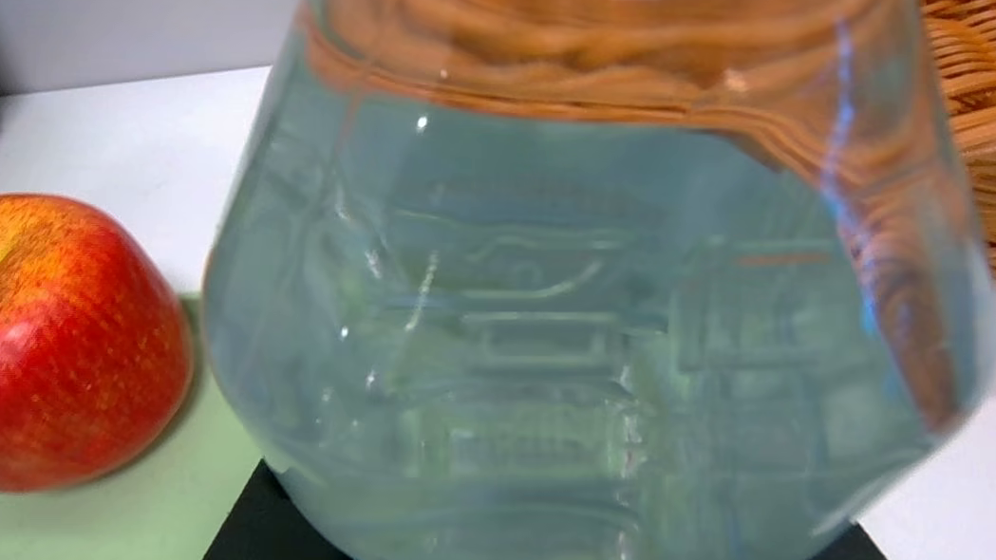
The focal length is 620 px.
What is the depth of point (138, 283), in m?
0.166
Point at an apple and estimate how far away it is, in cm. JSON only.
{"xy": [23, 353], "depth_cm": 14.1}
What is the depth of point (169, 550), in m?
0.183
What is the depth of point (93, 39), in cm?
32.7
